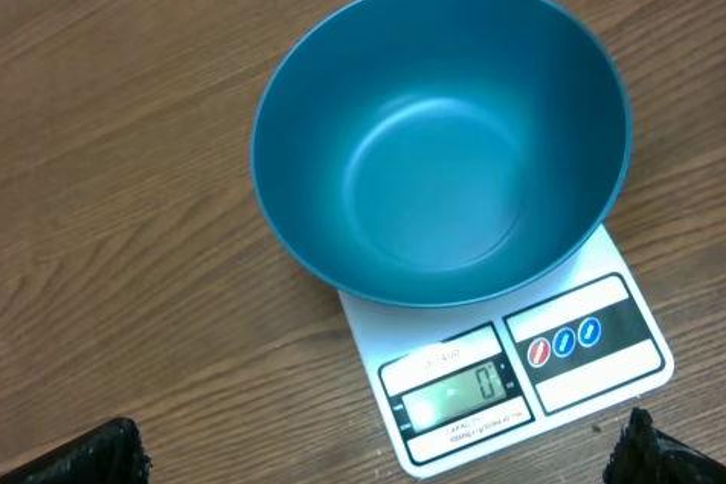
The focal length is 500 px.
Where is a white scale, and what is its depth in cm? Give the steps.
Pixel: (488, 371)
Edge pixels: (373, 389), (637, 290)
Span in pixels = √((637 − 373)² + (389 − 290)²) = 282 px
Physical span ≈ 15.2 cm
Depth = focal length × physical span ÷ span in pixels = 500 × 15.2 ÷ 282 = 27.0 cm
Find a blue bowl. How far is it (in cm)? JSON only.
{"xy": [444, 125], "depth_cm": 29.0}
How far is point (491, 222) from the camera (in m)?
0.27
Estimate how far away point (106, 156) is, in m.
0.38
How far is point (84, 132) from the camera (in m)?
0.39
